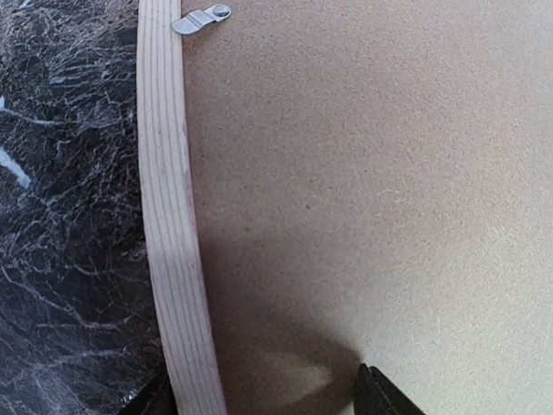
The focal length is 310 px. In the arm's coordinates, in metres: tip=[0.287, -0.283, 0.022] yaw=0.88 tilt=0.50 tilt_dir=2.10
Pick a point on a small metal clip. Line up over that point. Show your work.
Small metal clip: at (198, 18)
Where the gripper would land: (267, 386)
Offset right in the picture ≈ -0.022 m
Offset up in the picture ≈ 0.127 m
Picture right, in the arm's axes = (cos(yaw), sin(yaw)) = (cos(0.88), sin(0.88)) = (0.637, 0.771)
Picture up, in the arm's axes = (-sin(yaw), cos(yaw)) = (-0.771, 0.637)
Move = offset right · picture right + offset up · picture up = -0.022 · (0.637, 0.771) + 0.127 · (-0.771, 0.637) = (-0.112, 0.064) m
Goal = tip + move = (0.287, -0.283) + (-0.112, 0.064) = (0.175, -0.219) m
Length of the move = √((-0.112)² + 0.064²) = 0.129 m
Lined up before moving (within 0.02 m)? 0.129 ≥ 0.02, so no
